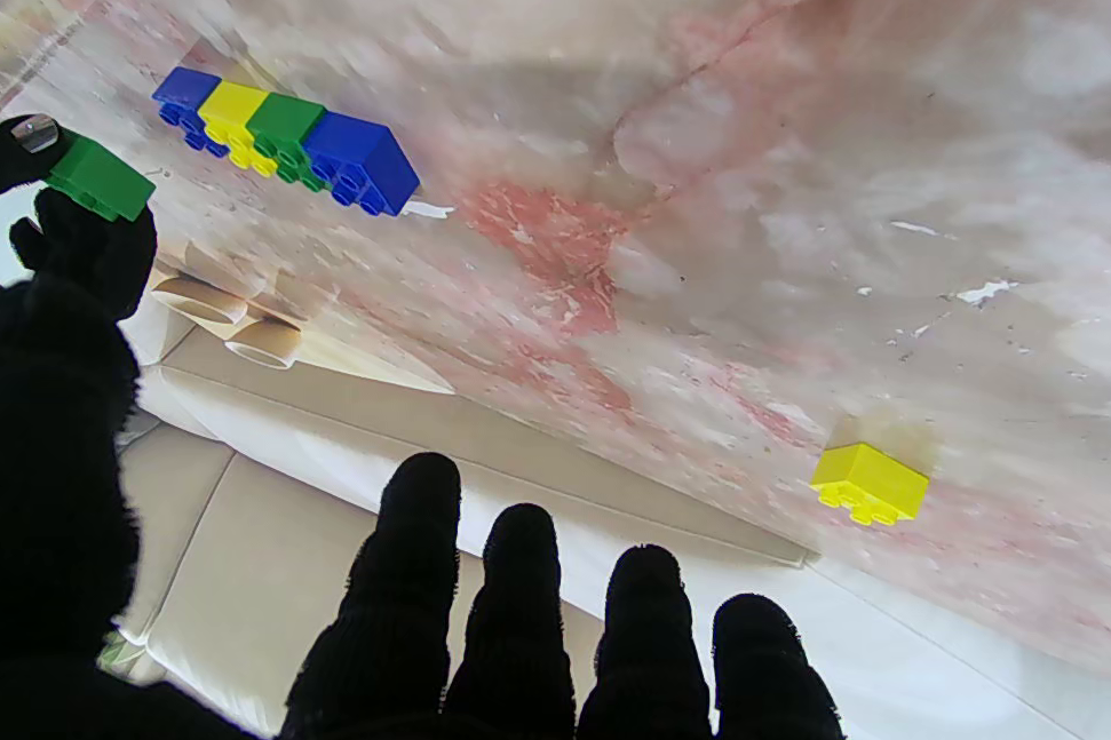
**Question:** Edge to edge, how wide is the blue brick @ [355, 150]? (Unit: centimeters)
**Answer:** Something like 3.1 cm.

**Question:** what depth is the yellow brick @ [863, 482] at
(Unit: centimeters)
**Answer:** Depth: 25.9 cm.

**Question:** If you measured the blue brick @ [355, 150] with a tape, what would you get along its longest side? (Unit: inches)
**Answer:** close to 1.8 in

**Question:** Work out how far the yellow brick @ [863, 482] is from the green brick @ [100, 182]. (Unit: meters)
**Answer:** Around 0.339 m, point to point.

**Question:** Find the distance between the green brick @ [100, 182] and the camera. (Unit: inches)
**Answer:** I'd estimate 10.0 in.

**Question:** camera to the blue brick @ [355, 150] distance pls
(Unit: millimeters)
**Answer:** Its depth is about 229 mm.

